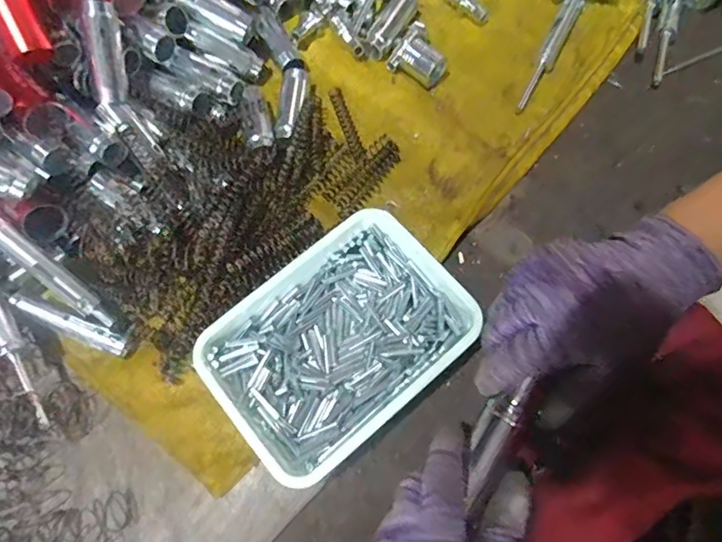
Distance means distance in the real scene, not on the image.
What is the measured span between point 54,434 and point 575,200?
44.2 cm

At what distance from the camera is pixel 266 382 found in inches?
14.18

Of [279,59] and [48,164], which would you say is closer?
[48,164]

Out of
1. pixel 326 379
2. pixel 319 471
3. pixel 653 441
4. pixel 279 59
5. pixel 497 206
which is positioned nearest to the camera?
pixel 653 441

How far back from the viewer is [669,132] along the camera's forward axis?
432 mm

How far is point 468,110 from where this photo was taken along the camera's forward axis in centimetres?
45.3

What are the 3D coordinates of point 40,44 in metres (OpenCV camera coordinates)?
(-0.222, -0.157, 0.363)

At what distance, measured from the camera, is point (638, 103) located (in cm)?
44.4

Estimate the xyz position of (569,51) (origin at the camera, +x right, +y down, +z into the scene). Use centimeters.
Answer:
(19.4, -20.4, 46.1)

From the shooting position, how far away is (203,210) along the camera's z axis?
0.404 meters

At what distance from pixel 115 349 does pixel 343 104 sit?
10.87 inches

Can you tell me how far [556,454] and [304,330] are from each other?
191mm

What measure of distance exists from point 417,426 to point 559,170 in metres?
0.247

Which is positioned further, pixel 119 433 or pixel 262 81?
pixel 262 81

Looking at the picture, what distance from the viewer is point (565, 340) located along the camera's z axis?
25.6 cm

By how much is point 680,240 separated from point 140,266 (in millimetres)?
365

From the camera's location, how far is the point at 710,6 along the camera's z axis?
0.459m

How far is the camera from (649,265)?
26.7cm

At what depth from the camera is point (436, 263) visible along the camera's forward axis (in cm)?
36.1

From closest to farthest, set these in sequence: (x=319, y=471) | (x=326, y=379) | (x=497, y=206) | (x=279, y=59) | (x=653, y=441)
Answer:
(x=653, y=441) → (x=319, y=471) → (x=326, y=379) → (x=497, y=206) → (x=279, y=59)

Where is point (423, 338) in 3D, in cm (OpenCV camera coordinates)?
(4.6, 5.0, 37.1)

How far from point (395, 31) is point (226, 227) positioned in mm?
238
